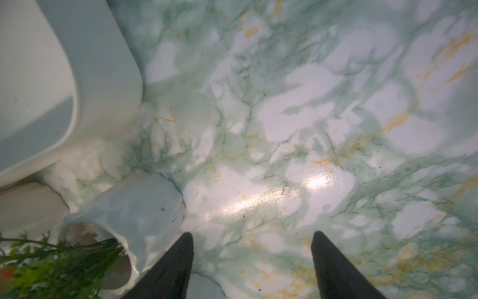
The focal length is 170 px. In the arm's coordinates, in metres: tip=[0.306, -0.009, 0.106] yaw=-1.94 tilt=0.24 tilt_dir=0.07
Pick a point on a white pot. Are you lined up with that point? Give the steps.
White pot: pixel (138, 211)
Where the gripper would land: (258, 171)
Offset right in the image ≈ -0.113 m
Offset up in the image ≈ -0.024 m
Image right, in the arm's axes = (cos(yaw), sin(yaw)) = (cos(-1.94), sin(-1.94)) = (-0.361, -0.933)
Image up, in the arm's axes = (-sin(yaw), cos(yaw)) = (0.933, -0.361)
Move = offset right * image right + offset up * image up = -0.113 * (-0.361, -0.933) + (-0.024) * (0.933, -0.361) = (0.018, 0.114) m
Target = tip + move = (0.306, -0.009) + (0.018, 0.114) = (0.324, 0.105) m
Length of the move = sqrt(0.018^2 + 0.114^2) = 0.115 m
Lined up (within 0.02 m)? 0.115 >= 0.02, so no
